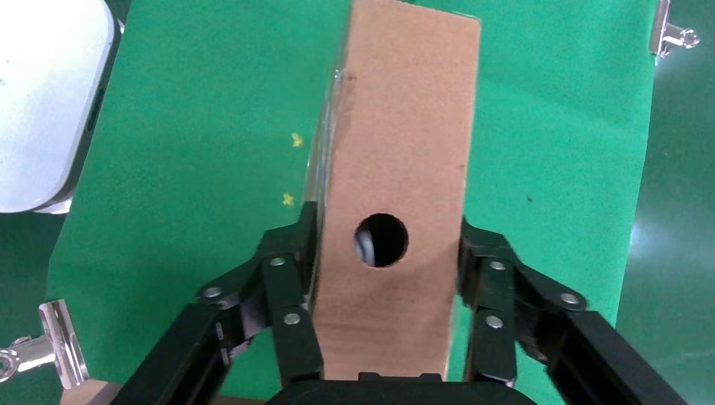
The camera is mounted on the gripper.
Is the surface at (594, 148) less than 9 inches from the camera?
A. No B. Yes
A

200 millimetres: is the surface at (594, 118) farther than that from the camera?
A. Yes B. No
A

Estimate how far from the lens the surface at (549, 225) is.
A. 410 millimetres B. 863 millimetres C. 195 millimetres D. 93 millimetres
A

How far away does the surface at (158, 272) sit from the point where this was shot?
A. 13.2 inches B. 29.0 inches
A

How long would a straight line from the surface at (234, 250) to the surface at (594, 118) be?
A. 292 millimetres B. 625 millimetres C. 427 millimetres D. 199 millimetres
C

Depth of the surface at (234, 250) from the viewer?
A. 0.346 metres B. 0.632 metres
A

